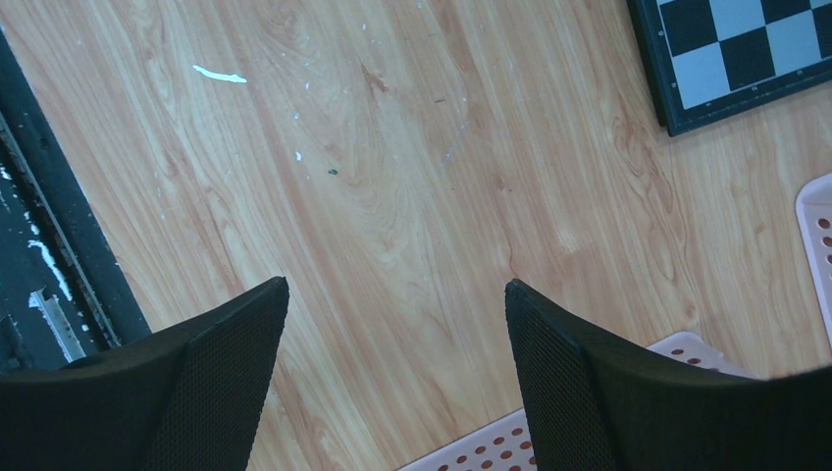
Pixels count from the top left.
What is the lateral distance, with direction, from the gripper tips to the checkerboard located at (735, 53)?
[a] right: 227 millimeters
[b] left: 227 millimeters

[a]

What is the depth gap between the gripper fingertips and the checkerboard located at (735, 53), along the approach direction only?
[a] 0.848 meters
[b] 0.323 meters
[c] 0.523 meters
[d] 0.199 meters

[d]

